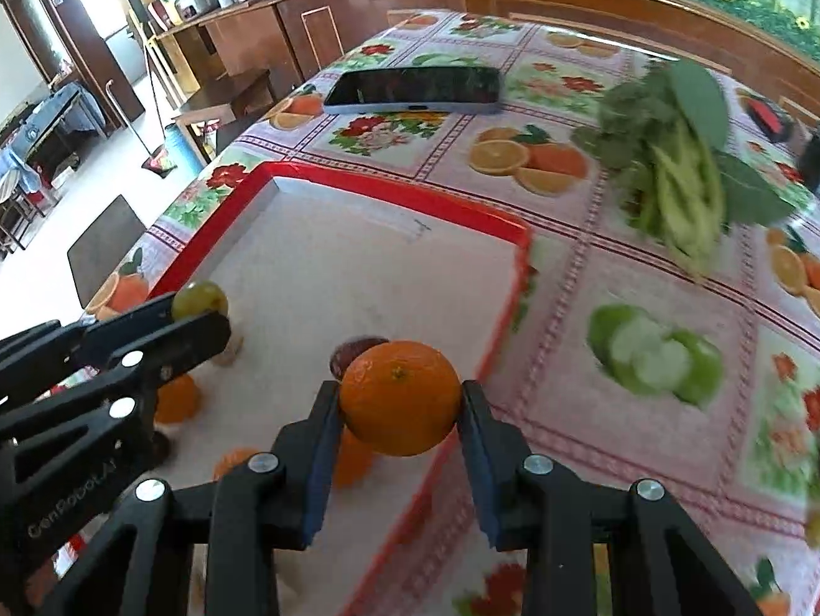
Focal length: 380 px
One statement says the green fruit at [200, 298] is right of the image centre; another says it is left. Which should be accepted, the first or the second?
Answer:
The second
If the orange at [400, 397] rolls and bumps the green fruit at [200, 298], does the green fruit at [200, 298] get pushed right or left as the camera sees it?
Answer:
Left
